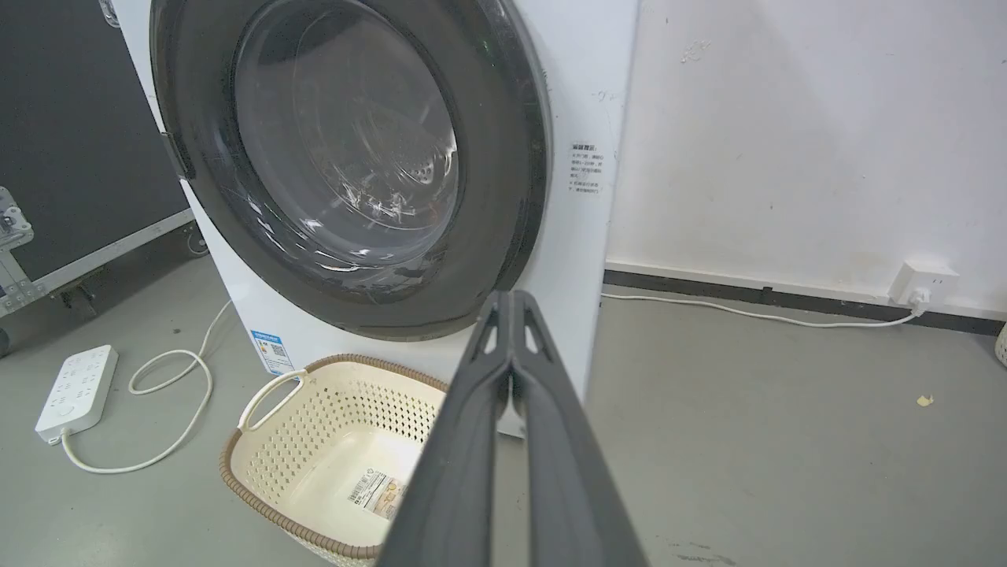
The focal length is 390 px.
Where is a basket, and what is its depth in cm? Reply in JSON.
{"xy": [316, 465], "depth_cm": 61.6}
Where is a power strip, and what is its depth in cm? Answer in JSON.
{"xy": [75, 404], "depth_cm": 70.2}
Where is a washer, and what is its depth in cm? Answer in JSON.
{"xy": [393, 128], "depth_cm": 44.7}
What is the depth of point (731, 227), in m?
0.873
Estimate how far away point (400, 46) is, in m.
0.380
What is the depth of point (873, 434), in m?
0.636
